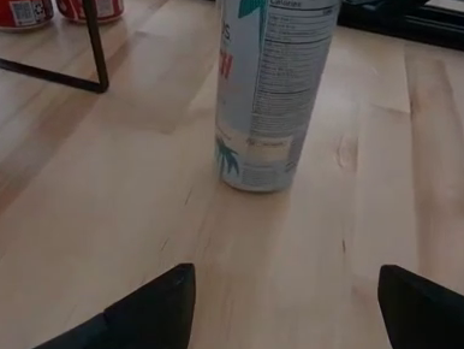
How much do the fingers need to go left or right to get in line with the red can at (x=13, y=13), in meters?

left 0.228 meters

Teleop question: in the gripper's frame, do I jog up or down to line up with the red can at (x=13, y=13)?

up

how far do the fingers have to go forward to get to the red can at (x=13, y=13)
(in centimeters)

28.9 centimeters

